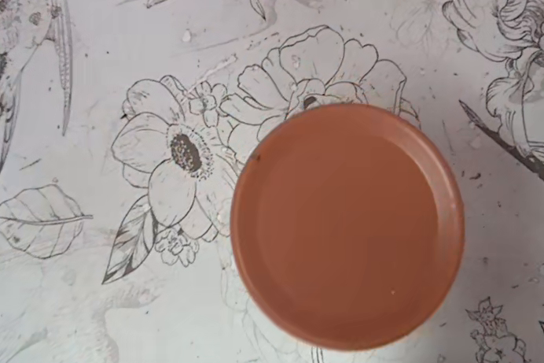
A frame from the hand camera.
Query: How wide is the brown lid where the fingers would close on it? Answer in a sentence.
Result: The breadth of the brown lid is about 80 millimeters.
